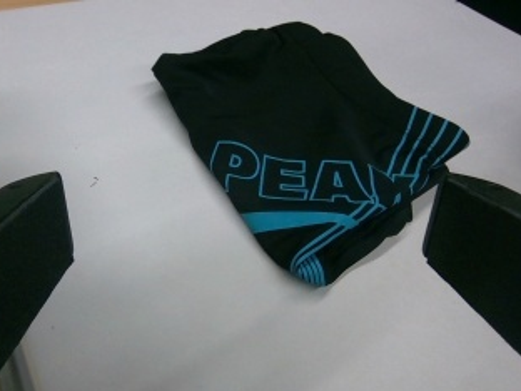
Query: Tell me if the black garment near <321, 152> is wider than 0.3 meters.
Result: Nope
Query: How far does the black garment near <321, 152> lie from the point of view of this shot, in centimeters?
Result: 25.0
